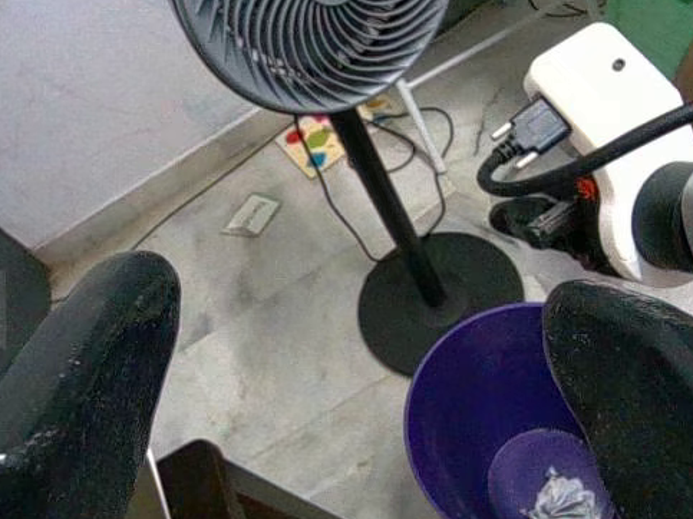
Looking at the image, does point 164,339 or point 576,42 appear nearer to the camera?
point 164,339

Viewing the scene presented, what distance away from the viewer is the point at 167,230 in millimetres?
1368

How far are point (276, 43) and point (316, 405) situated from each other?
2.194ft

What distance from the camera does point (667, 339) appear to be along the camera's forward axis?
75 millimetres

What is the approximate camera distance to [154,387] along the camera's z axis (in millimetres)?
91

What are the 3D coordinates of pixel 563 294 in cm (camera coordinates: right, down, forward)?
(3.7, 0.6, 10.1)

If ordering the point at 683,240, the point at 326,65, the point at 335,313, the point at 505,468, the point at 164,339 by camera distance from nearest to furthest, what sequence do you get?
the point at 164,339
the point at 683,240
the point at 326,65
the point at 505,468
the point at 335,313

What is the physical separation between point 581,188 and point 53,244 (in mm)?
1378

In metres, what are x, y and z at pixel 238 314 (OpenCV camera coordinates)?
(-0.216, 0.111, 1.162)

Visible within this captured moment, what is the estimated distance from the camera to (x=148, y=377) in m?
0.086

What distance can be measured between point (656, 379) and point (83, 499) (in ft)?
0.231

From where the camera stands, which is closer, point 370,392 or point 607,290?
point 607,290

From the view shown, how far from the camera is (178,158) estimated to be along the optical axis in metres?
1.382

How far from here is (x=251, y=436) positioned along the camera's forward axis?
1.010 meters

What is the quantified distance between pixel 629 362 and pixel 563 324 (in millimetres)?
21

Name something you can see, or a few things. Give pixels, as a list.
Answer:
- bin (458, 413)

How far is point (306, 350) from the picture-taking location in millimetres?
1067

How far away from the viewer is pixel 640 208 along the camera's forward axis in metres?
0.242
